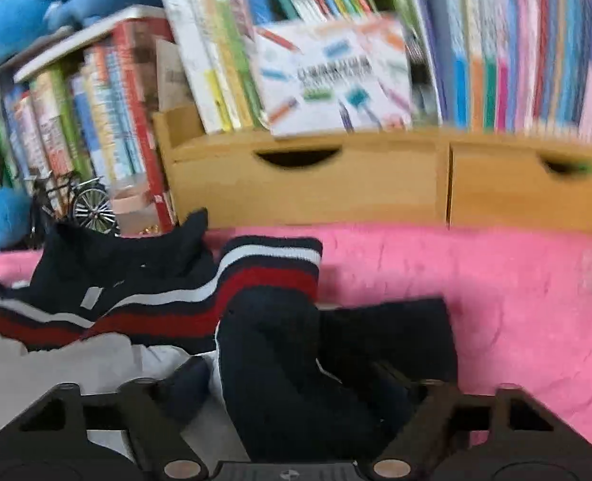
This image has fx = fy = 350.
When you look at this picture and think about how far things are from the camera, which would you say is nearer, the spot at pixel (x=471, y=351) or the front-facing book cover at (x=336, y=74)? the spot at pixel (x=471, y=351)
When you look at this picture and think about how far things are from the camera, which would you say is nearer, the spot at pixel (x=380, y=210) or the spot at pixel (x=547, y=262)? the spot at pixel (x=547, y=262)
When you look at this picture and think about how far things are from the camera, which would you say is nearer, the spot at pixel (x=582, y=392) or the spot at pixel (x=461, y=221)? the spot at pixel (x=582, y=392)
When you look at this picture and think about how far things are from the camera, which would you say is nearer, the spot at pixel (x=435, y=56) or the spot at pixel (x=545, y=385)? the spot at pixel (x=545, y=385)
